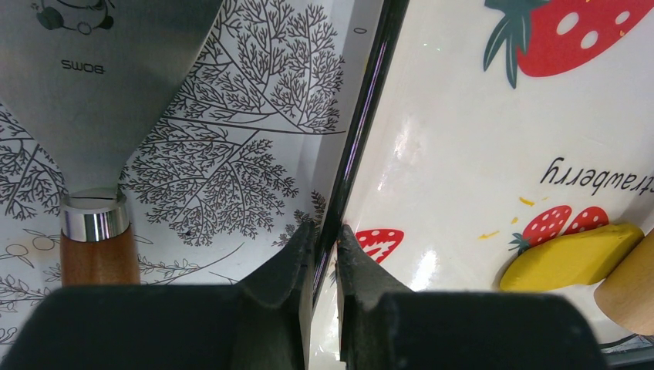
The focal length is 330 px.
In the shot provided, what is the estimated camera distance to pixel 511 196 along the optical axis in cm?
18.0

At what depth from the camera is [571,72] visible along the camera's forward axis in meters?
0.15

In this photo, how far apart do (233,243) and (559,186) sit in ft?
0.59

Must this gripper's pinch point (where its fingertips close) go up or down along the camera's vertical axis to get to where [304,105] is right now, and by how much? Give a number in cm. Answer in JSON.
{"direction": "up", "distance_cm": 5.0}

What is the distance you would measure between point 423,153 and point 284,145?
2.47 inches

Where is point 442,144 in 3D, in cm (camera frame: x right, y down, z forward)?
(5.1, -2.0, 14.9)

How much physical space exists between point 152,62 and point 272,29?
39mm

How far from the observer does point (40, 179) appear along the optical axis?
0.368ft

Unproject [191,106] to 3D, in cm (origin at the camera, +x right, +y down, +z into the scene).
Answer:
(-4.7, -2.8, 11.4)

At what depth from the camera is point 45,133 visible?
0.10 meters

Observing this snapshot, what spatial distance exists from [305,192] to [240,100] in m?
0.05

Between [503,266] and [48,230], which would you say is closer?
[48,230]

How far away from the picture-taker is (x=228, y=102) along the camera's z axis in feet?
0.38

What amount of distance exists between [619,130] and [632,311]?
0.14 m

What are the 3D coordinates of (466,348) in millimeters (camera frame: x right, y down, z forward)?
(13, 15, 30)

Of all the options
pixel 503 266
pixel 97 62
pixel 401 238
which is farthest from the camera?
pixel 503 266

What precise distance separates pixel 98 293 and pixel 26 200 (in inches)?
4.49

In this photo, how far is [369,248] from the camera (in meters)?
0.17

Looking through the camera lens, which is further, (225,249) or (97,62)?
(225,249)

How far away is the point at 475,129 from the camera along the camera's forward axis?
0.15m

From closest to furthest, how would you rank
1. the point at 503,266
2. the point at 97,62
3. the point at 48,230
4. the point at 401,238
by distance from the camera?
the point at 97,62, the point at 48,230, the point at 401,238, the point at 503,266

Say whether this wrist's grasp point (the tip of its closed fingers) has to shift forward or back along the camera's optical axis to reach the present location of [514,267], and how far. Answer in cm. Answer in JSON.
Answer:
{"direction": "forward", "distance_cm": 6.3}

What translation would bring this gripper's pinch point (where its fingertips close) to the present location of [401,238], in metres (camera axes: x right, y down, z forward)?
(0.040, 0.008, 0.024)

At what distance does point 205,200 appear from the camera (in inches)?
5.27

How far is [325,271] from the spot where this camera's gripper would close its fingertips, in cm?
2.4

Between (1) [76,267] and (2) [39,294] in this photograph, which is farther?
(2) [39,294]

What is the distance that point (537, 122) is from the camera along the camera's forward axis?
15.8cm
